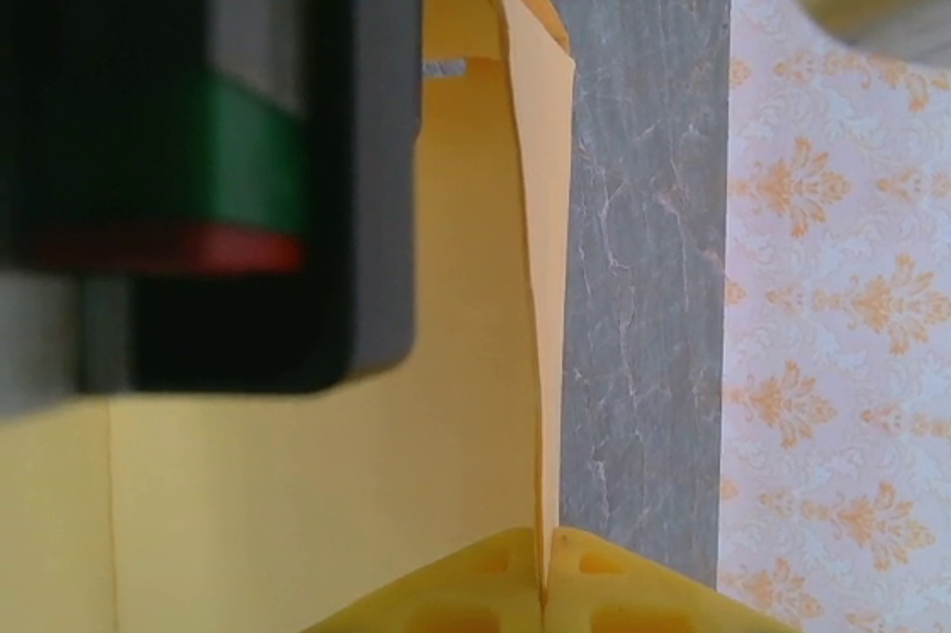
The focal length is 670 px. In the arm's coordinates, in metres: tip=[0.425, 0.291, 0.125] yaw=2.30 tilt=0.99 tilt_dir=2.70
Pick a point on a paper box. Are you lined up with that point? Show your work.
Paper box: at (179, 535)
Where the gripper would land if lowered vertically: (183, 428)
Gap right in the picture ≈ -0.001 m
Gap up in the picture ≈ -0.028 m
Picture right, in the arm's axes = (cos(yaw), sin(yaw)) = (cos(2.30), sin(2.30)) = (-0.666, 0.746)
Picture up, in the arm's axes = (-sin(yaw), cos(yaw)) = (-0.746, -0.666)
Move = gap right · picture right + gap up · picture up = -0.001 · (-0.666, 0.746) + (-0.028) · (-0.746, -0.666) = (0.022, 0.018) m
New position = tip + move = (0.425, 0.291) + (0.022, 0.018) = (0.447, 0.309) m
Length of the move = √(0.022² + 0.018²) = 0.028 m
Lined up (within 0.02 m)? 0.028 ≥ 0.02, so no
